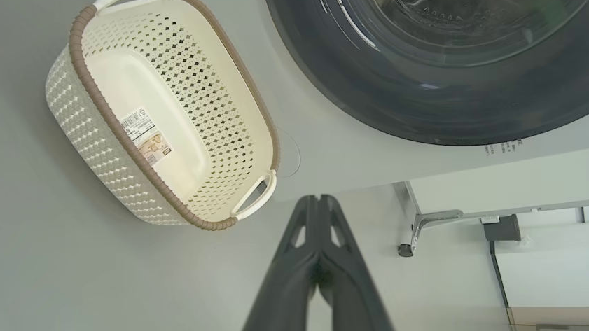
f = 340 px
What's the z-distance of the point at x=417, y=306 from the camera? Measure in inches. 48.9in
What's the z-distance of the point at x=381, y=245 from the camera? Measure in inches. 42.8in
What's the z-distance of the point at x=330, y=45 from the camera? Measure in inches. 16.7in
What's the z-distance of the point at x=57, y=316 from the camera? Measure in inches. 14.9in
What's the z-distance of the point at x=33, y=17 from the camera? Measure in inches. 16.3in
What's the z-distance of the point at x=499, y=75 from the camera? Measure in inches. 14.6in
